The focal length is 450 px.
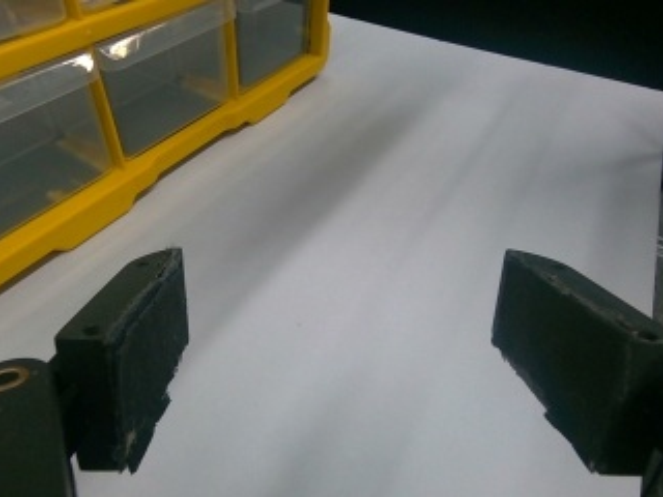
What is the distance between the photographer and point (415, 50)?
0.53 m

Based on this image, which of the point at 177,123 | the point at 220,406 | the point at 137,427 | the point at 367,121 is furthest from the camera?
the point at 367,121

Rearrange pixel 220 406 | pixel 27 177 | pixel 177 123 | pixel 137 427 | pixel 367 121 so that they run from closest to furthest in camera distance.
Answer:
pixel 137 427, pixel 220 406, pixel 27 177, pixel 177 123, pixel 367 121

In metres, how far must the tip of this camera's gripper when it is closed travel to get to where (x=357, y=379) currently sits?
0.13

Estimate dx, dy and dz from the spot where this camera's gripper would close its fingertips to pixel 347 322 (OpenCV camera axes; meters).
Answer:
(0.006, 0.034, 0.144)

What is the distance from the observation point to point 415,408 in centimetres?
22.6

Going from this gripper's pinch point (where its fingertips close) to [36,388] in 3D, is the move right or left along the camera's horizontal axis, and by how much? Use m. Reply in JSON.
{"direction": "left", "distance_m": 0.043}

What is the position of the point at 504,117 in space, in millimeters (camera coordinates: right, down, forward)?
(164, -125, 439)

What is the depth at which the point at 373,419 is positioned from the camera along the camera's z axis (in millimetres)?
220

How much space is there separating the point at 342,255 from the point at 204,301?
9.3 centimetres

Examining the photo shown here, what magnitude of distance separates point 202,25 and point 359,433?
0.27 m

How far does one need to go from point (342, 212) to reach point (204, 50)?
15.6 centimetres

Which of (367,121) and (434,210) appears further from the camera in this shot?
(367,121)

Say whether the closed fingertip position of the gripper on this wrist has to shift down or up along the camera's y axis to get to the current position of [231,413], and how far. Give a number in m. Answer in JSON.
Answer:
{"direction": "down", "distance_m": 0.072}

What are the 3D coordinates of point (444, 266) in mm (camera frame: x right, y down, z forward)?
(72, 11, 295)

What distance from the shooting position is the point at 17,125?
0.23m

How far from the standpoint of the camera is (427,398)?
0.755 ft

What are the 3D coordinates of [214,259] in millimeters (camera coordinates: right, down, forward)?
(-74, 7, 281)

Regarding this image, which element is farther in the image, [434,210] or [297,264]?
[434,210]

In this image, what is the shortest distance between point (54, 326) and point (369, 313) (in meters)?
0.18

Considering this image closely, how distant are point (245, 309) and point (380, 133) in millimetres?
219

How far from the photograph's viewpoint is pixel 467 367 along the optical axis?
24.5 centimetres

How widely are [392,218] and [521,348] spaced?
0.24 meters

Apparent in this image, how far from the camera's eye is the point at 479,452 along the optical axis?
0.21 m

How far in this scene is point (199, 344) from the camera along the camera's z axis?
0.783ft

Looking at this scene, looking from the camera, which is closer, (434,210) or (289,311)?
(289,311)

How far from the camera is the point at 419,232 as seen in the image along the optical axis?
1.037 ft
